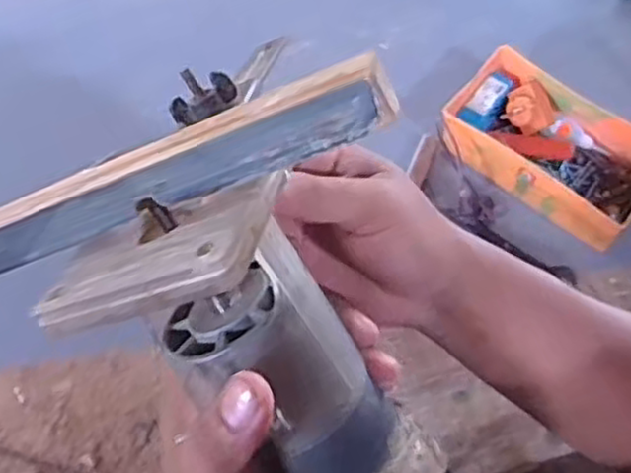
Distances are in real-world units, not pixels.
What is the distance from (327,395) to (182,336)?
0.065m

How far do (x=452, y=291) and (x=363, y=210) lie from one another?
0.239 ft

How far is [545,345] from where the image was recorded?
0.404 meters

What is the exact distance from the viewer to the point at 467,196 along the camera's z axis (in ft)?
2.858

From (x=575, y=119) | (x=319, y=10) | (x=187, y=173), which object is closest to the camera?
(x=187, y=173)

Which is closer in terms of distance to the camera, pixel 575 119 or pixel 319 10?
pixel 575 119

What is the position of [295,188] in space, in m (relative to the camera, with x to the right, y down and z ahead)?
(-0.008, -0.022, 0.339)

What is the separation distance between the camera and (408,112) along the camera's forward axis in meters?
0.970

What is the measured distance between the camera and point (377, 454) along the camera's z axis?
1.095ft

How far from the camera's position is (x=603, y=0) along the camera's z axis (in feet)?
3.293

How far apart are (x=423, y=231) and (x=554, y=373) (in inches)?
4.77

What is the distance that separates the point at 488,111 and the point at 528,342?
0.526 meters

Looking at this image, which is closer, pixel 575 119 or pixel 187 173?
pixel 187 173

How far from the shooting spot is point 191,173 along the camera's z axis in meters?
0.272

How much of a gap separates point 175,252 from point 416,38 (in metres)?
0.836

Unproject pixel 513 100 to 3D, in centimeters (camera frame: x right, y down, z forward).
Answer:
(23.5, -16.1, 85.9)

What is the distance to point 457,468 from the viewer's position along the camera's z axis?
0.786 m

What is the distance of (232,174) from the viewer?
0.269 metres

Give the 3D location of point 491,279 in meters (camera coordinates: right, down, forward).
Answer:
(0.092, 0.022, 0.386)

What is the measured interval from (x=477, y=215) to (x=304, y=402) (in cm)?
60.0

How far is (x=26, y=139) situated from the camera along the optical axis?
3.969ft

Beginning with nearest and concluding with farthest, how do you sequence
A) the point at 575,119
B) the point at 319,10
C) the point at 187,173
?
the point at 187,173, the point at 575,119, the point at 319,10
